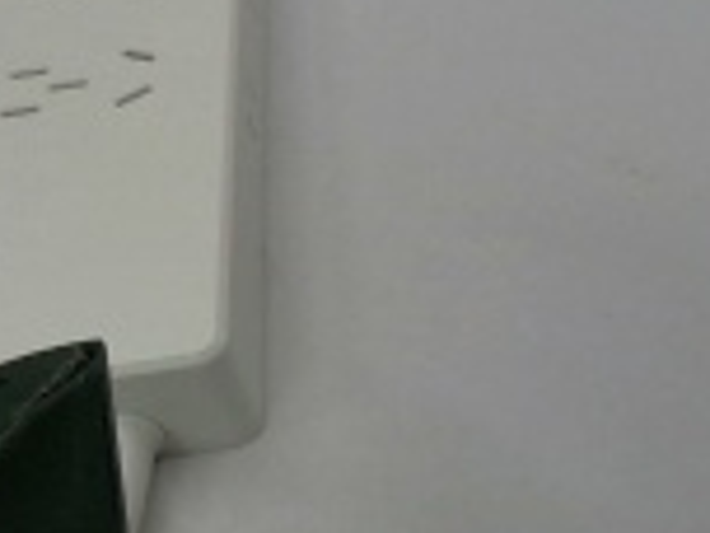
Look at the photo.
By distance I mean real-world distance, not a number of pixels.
Euclidean distance the spot at [324, 137] to the spot at [670, 119]: 0.077 meters
depth of the spot at [618, 521]: 0.157 meters
estimated 3D distance, the spot at [688, 301] to the spot at [123, 418]: 0.102 meters
distance camera to the spot at [628, 16]: 0.247 meters
3D distance between the spot at [39, 497] and the spot at [628, 16]: 0.205 meters
range to the spot at [123, 418]: 0.173 meters
larger camera distance the spot at [670, 119] or the spot at [688, 301]: the spot at [670, 119]
